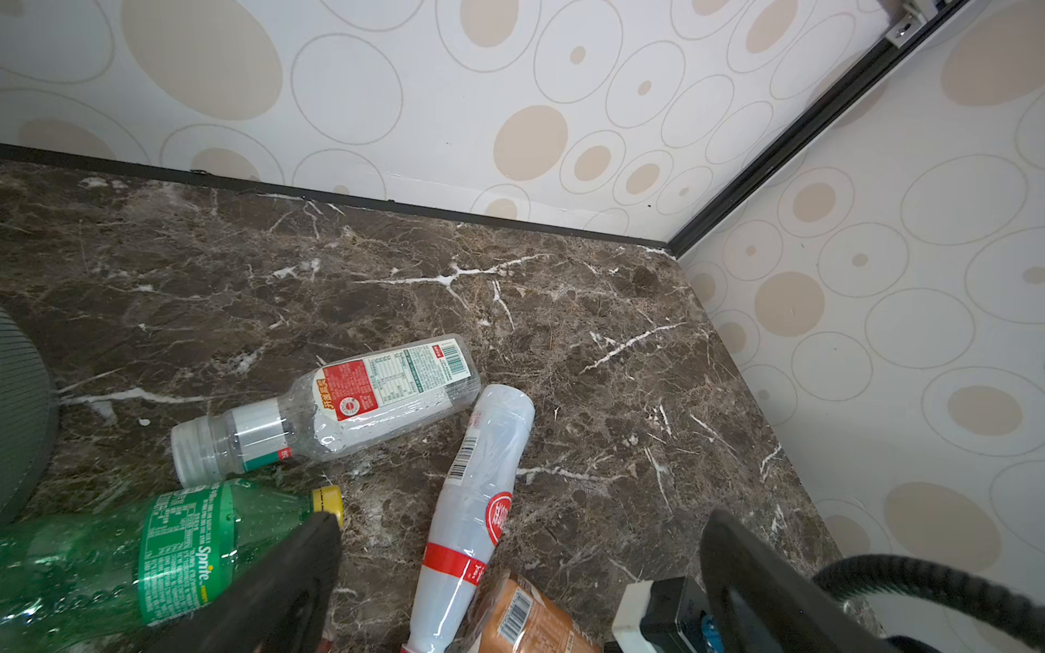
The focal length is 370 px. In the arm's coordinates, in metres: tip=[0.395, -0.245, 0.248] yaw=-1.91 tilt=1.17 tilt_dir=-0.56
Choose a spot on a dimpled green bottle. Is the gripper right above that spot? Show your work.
Dimpled green bottle: at (112, 560)
Where the gripper would land: (368, 591)
Gap right in the image ≈ -0.130 m
Gap up in the image ≈ 0.005 m
Image right, in the arm's axes = (cos(yaw), sin(yaw)) = (cos(-1.91), sin(-1.91)) = (-0.333, -0.943)
Image up, in the arm's axes = (-sin(yaw), cos(yaw)) = (0.943, -0.333)
Move = gap right · image right + gap up · image up = -0.130 · (-0.333, -0.943) + 0.005 · (0.943, -0.333) = (0.048, 0.121) m
Goal = tip + move = (0.395, -0.245) + (0.048, 0.121) = (0.443, -0.124) m
Length of the move = √(0.048² + 0.121²) = 0.130 m
Lined up (within 0.02 m)? 0.130 ≥ 0.02, so no
